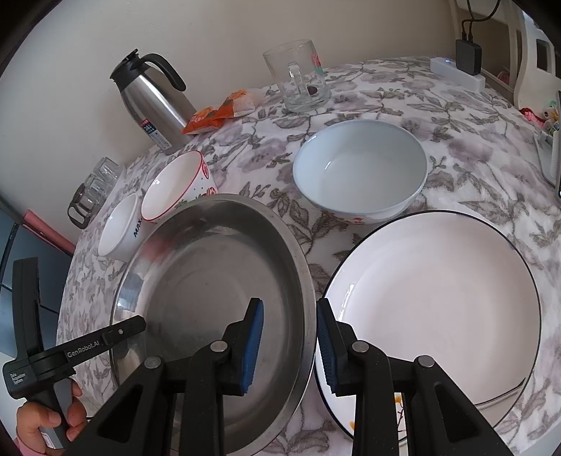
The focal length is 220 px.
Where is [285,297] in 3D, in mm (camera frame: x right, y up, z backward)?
(4, -50, -155)

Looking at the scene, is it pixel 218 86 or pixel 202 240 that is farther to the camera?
pixel 218 86

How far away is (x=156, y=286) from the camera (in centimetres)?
22.3

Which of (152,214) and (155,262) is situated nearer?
(155,262)

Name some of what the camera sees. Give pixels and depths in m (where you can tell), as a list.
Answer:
- pale blue bowl (358, 172): 0.199 m
- glass mug (300, 77)
- steel thermos (152, 99): 0.362 m

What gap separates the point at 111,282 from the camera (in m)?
0.325

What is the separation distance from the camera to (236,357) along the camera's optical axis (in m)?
0.071

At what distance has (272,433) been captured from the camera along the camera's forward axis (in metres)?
0.080

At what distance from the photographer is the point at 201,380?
5.5cm

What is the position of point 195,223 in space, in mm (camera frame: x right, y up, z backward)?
(-87, 6, -216)

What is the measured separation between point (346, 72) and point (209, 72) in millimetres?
329

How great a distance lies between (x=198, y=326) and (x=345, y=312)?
133mm

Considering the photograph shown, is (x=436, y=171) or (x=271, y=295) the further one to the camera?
(x=436, y=171)

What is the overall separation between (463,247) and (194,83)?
2.069 ft

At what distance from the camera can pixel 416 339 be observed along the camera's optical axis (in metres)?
0.126

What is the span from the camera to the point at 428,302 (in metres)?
0.137

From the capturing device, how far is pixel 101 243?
291 mm

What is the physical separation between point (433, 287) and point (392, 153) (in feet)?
0.406
